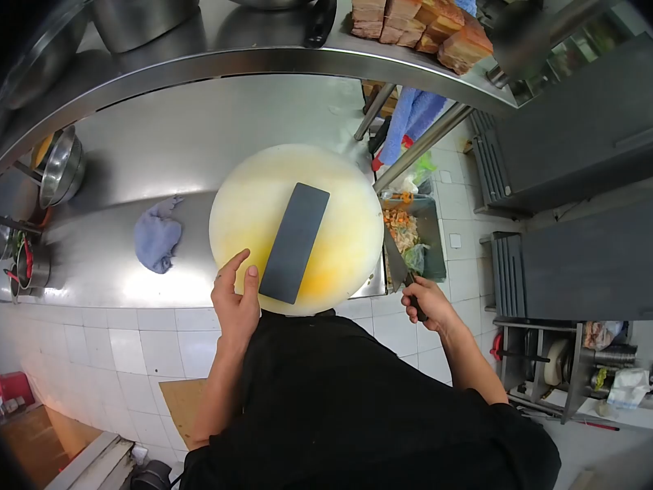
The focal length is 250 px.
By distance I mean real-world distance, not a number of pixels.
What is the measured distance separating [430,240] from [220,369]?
89.5cm

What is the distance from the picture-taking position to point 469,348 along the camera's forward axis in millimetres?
371

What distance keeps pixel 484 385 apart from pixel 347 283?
33.5 centimetres

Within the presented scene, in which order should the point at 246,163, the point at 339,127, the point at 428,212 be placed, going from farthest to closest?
the point at 428,212 → the point at 339,127 → the point at 246,163

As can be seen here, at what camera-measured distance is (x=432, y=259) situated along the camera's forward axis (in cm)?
96.1

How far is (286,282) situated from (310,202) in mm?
157

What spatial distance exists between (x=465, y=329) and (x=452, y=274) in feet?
4.307

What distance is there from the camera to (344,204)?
1.690 feet

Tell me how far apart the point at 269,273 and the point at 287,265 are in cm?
3.6

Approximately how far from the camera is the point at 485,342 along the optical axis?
1462 millimetres

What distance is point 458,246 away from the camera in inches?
62.47

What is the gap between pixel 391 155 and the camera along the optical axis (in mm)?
553

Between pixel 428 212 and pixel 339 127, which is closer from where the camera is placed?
pixel 339 127

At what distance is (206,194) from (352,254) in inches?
15.25

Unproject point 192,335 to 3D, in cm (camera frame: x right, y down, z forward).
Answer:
(-76.7, 49.4, 120.5)

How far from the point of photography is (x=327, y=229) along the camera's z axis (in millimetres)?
502

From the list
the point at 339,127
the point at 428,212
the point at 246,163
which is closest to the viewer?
the point at 246,163

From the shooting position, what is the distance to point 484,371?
335mm

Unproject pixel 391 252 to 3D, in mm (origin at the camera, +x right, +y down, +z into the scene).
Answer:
(155, 18, 583)

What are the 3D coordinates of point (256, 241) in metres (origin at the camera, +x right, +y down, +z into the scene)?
(-0.128, -0.007, 0.448)

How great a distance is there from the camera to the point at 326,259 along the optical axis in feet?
1.627

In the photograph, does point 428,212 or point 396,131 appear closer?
point 396,131
